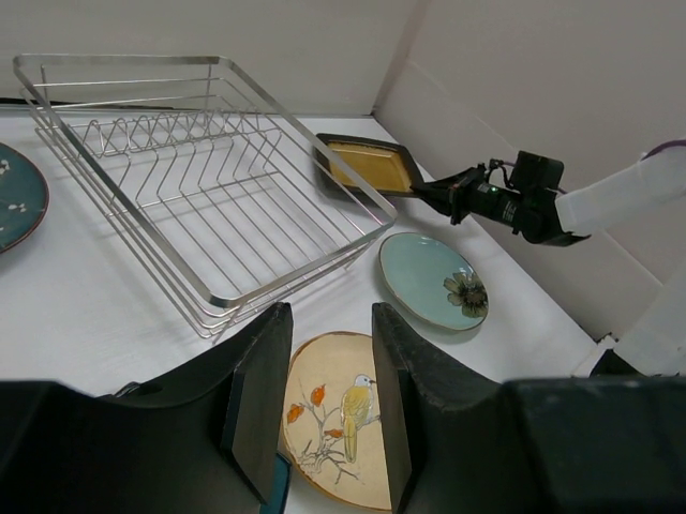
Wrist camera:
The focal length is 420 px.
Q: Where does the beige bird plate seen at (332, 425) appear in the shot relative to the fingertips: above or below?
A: Below.
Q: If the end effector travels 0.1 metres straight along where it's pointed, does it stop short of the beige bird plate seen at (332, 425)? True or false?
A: False.
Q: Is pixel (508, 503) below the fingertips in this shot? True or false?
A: True.
